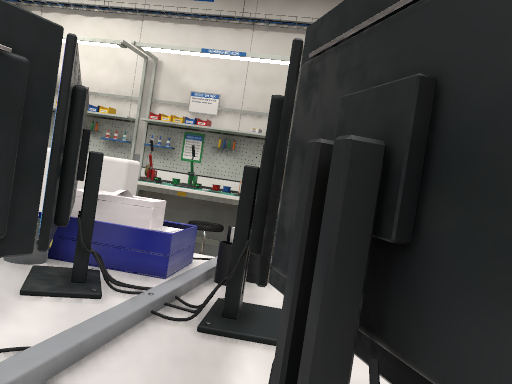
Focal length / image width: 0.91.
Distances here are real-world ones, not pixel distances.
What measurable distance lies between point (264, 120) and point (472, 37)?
14.666 feet

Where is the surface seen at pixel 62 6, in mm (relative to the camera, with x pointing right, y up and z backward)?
(-2075, 1990, -5015)

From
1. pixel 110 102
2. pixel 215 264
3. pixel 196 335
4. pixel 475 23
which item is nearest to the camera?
pixel 475 23

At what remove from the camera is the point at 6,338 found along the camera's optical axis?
0.637m

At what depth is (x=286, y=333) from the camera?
0.328 m

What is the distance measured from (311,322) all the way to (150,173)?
4.413m

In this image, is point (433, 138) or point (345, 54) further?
point (345, 54)

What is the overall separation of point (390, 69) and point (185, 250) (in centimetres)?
99.8

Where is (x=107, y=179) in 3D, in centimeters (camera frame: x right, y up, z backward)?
(-45.5, 3.8, -143.2)

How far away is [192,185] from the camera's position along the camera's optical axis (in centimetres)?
434.7

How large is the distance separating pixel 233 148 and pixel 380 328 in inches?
173.55

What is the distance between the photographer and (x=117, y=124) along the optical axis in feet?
16.219

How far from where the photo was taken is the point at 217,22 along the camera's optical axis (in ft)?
15.656

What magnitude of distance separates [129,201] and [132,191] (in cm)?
28.3

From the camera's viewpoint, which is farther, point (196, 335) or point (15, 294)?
point (15, 294)

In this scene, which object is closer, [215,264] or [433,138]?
[433,138]

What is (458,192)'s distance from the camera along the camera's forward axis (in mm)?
245

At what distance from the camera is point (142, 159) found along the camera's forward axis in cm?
486.5

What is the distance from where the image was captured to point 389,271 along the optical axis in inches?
11.63

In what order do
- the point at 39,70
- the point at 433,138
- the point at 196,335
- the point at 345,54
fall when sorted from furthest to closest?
the point at 196,335, the point at 39,70, the point at 345,54, the point at 433,138

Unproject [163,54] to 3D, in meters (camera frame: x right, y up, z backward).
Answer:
(-0.965, 1.435, -4.879)

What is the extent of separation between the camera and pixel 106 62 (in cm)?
499.8

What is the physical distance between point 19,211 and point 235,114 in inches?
164.80
